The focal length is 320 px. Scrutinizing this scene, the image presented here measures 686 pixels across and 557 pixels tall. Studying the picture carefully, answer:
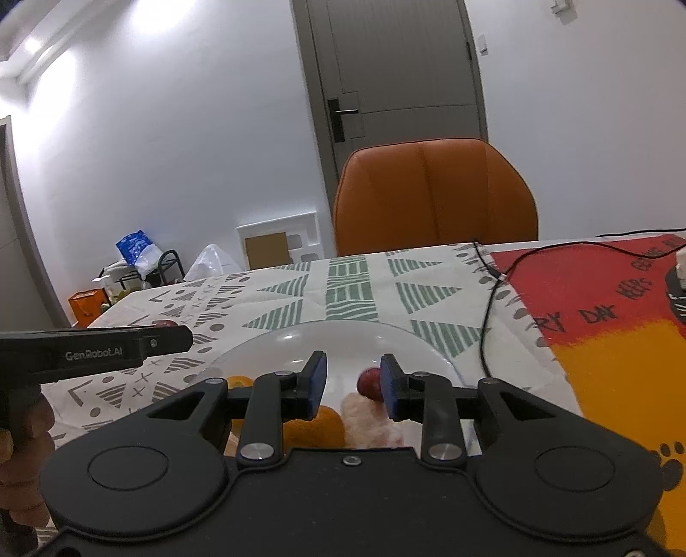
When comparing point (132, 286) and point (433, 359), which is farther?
point (132, 286)

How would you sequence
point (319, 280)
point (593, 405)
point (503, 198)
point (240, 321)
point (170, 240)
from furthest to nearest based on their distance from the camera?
point (170, 240)
point (503, 198)
point (319, 280)
point (240, 321)
point (593, 405)

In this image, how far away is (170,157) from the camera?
1.581 m

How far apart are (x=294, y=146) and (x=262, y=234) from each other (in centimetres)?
52.1

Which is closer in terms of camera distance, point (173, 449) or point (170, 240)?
point (173, 449)

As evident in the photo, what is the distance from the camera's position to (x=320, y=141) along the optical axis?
5.105 ft

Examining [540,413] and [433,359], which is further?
[433,359]

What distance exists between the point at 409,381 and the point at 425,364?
13.0cm

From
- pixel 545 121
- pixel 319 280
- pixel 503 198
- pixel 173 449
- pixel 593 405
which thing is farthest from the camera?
pixel 545 121

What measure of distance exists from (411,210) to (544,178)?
29.03 inches

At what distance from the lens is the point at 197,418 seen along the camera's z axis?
6.5 centimetres

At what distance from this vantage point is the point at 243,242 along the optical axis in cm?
174.6

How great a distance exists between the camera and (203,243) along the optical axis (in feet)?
5.959

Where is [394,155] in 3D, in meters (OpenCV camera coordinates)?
(0.101, -0.308, 0.726)

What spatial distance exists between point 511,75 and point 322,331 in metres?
1.403

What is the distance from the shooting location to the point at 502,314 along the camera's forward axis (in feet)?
0.973

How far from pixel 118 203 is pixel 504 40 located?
7.915ft

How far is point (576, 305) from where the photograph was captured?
0.302 metres

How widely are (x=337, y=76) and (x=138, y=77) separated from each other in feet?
4.152

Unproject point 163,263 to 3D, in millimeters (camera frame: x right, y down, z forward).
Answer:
(-1190, -121, 1765)

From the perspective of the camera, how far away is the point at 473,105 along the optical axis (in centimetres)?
143.0

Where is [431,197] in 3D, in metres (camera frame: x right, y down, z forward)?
(0.192, -0.207, 0.741)

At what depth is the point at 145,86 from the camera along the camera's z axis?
1.367m
